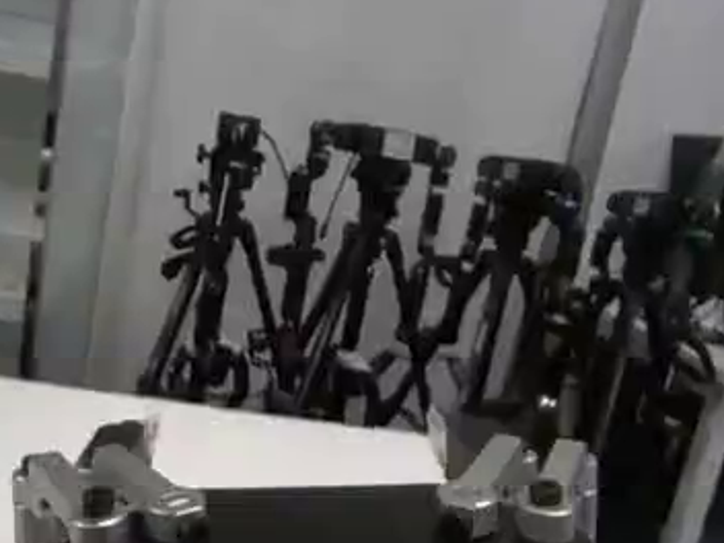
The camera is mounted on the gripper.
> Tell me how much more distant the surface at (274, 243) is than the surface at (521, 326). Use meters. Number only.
0.30
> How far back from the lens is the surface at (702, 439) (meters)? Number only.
1.31
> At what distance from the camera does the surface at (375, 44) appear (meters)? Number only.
1.60
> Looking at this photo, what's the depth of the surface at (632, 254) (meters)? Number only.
1.36
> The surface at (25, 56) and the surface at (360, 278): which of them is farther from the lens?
surface at (360, 278)
